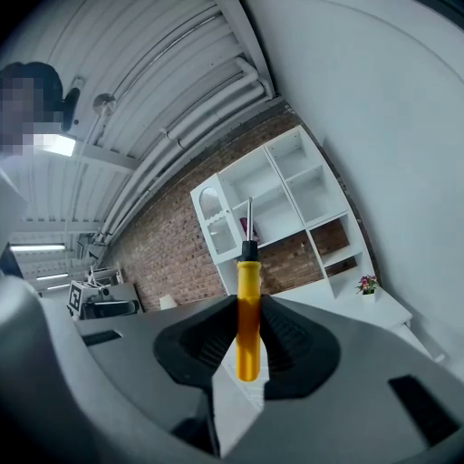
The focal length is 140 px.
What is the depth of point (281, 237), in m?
0.88
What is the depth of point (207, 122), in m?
1.10
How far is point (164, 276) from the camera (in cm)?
171.1
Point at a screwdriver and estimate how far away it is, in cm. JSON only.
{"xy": [249, 266], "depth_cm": 11.1}
